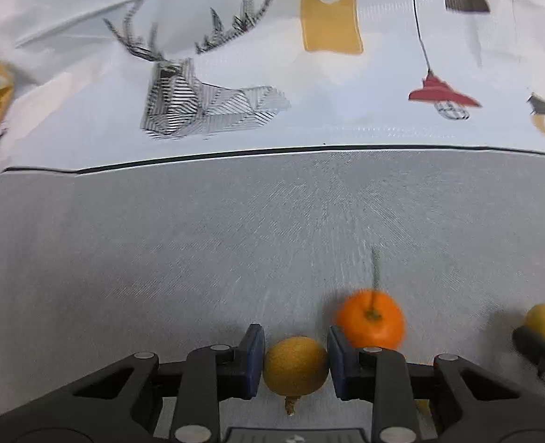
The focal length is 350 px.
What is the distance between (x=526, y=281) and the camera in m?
0.195

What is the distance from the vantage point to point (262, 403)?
6.59 inches

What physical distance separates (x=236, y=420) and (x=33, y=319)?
0.497ft

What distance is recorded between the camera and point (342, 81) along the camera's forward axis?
0.300 m

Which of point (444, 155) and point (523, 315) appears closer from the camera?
point (523, 315)

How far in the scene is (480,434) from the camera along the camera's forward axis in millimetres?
50

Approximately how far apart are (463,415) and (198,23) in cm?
37.0

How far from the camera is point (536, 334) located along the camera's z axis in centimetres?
14.1

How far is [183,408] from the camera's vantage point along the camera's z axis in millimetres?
67

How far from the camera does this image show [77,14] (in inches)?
11.36

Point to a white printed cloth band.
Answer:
[353,90]

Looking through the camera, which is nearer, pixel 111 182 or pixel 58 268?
pixel 58 268

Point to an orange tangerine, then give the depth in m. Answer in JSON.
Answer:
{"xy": [369, 319], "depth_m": 0.168}

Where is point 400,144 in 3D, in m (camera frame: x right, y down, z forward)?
(0.101, -0.063, 0.262)

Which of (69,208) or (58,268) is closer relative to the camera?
(58,268)

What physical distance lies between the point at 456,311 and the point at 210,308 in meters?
0.151

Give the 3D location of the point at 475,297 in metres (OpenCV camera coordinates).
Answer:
(0.130, 0.047, 0.192)

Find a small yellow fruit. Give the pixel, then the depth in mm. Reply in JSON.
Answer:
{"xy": [294, 372], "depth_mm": 124}

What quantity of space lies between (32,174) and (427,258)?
1.045 feet

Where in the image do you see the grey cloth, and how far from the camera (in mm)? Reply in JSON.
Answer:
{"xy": [166, 272], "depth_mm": 211}

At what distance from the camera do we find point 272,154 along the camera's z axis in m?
0.260
